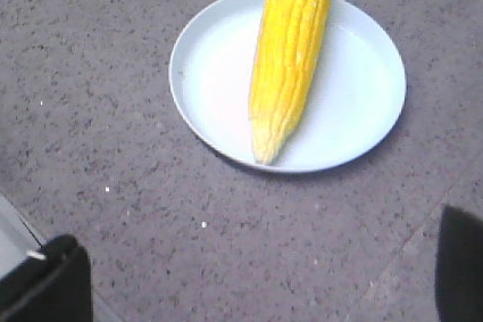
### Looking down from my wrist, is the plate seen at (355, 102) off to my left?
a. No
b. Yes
a.

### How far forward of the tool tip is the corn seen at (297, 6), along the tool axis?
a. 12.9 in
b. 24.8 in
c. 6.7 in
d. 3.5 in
a.

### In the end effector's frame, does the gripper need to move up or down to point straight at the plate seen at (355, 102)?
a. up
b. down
b.

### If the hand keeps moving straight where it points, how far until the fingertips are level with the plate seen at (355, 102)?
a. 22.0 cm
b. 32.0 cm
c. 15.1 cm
b.

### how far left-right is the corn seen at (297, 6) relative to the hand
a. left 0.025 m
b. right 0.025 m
b.

